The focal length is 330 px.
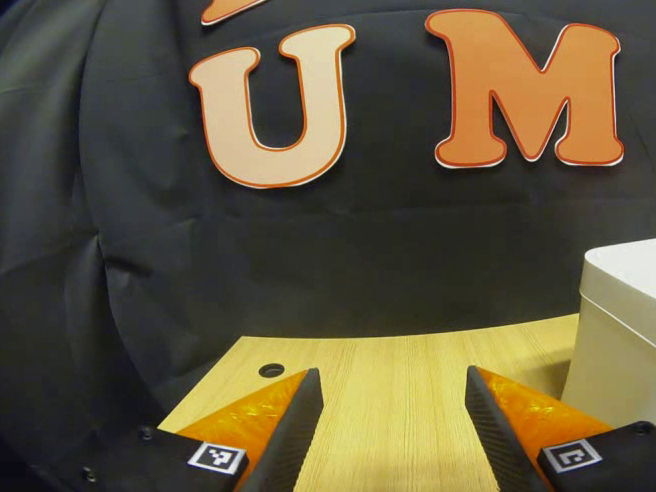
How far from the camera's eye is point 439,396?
432 millimetres

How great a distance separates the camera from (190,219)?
59.2 centimetres

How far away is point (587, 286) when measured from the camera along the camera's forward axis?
24.8 cm

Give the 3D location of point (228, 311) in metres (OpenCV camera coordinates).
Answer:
(-0.228, 0.164, 0.684)

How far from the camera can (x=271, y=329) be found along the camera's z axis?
2.249 ft

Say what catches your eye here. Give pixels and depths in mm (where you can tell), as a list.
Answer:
- wooden table (394, 470): 306 mm
- white desktop bin (654, 360)

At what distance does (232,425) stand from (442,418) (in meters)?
0.412

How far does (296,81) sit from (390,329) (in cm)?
55.0

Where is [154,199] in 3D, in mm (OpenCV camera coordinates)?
(-343, -96, 554)

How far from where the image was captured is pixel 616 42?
26.6 cm

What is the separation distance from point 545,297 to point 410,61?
55.8 cm

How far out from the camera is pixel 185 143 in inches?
20.95

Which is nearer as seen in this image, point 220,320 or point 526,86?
point 526,86

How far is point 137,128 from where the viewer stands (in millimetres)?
504

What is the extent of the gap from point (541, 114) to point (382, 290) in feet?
1.481

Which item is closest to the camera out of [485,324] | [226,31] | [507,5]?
[507,5]

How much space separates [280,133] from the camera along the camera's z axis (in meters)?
0.487

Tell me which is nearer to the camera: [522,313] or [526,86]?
[526,86]
